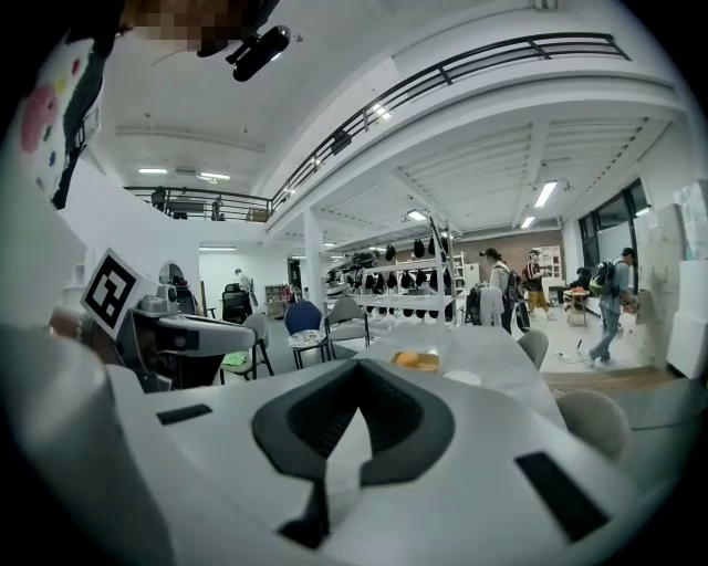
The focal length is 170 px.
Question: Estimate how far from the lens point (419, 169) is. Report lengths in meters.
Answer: It's 2.2 m away.

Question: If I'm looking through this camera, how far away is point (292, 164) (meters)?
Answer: Depth: 4.3 m.

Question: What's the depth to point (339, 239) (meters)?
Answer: Estimated at 5.2 m.

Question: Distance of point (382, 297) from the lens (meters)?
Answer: Roughly 2.3 m from the viewpoint.

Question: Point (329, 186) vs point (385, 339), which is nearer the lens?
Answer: I'd say point (385, 339).

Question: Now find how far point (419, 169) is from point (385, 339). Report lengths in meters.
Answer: approx 2.5 m

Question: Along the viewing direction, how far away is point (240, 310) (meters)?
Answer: Around 2.5 m.

